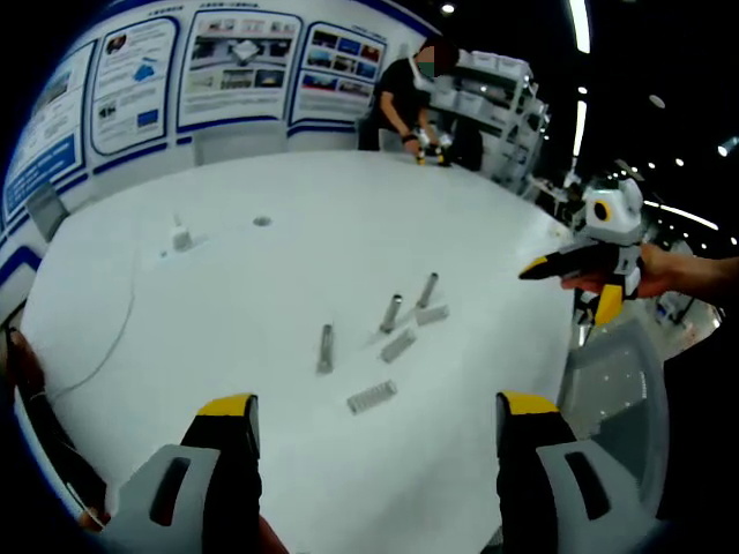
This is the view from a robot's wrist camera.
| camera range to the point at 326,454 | 17.8 cm |
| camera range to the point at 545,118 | 212.2 cm |
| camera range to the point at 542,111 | 205.0 cm |
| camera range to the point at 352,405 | 22.1 cm |
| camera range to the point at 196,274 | 29.9 cm |
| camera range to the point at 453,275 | 43.8 cm |
